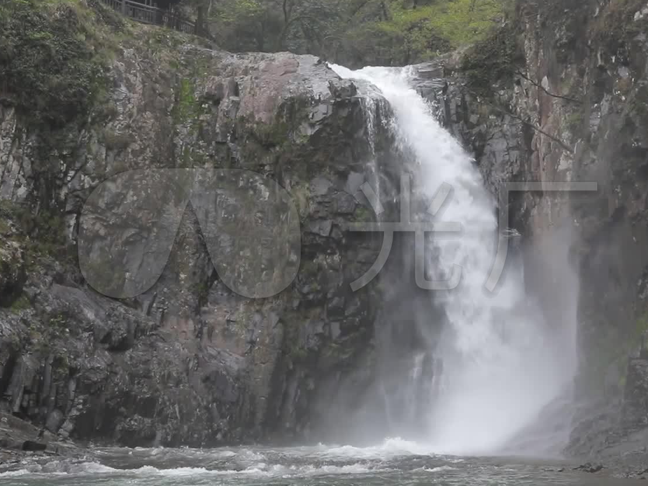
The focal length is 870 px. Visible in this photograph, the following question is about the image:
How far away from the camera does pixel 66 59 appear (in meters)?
24.6

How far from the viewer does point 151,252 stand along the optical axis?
2328 cm

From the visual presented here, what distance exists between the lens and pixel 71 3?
84.2ft

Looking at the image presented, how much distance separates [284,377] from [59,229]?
23.3ft

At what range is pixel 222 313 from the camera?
23.1 m

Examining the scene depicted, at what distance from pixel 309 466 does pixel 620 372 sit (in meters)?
8.03

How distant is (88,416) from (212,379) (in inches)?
131

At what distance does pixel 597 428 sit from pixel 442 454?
3.26 metres

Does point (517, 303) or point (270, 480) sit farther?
point (517, 303)

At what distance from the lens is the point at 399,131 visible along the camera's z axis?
85.4 ft

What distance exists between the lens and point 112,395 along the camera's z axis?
20121mm

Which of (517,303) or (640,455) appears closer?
(640,455)

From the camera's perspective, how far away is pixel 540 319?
2451 cm

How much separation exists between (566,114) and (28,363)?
15.2m

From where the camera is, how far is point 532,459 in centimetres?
1711

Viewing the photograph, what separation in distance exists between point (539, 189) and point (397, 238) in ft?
14.1

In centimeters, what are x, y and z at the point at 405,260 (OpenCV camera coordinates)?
(232, 51, 2472)

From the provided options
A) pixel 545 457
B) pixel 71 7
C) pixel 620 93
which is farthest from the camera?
pixel 71 7

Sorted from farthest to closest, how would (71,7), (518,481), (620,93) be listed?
(71,7) > (620,93) > (518,481)

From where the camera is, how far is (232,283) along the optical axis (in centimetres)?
2348

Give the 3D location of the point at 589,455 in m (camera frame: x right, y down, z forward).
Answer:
(5.16, 4.13, 16.84)

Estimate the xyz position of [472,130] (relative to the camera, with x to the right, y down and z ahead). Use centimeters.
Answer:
(462, -350, 2685)

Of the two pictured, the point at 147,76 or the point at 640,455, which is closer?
the point at 640,455
